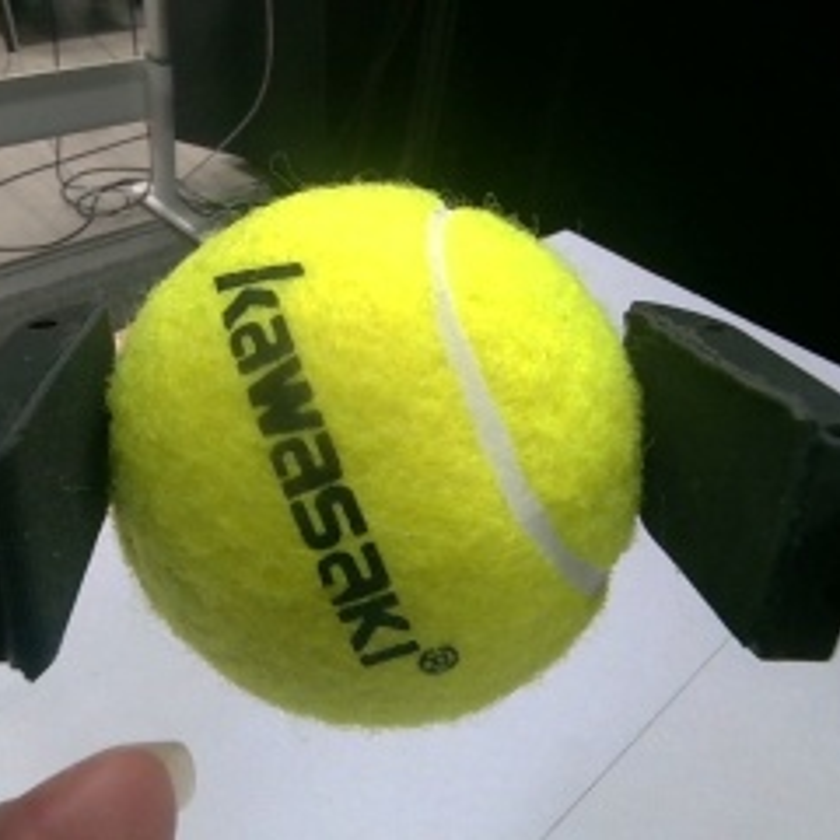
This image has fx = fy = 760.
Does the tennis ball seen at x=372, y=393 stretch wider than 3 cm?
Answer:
yes
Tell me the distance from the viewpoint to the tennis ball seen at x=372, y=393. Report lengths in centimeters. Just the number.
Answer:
8.2
